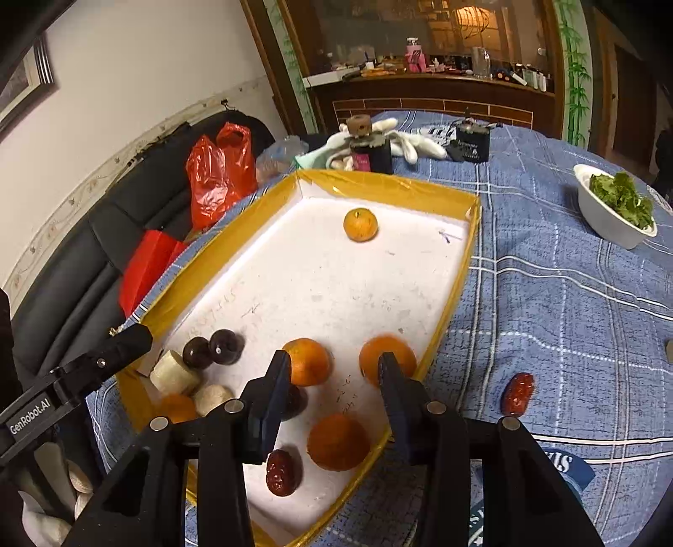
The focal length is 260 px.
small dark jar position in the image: x=370, y=147
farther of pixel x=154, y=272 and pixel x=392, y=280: Pixel x=154, y=272
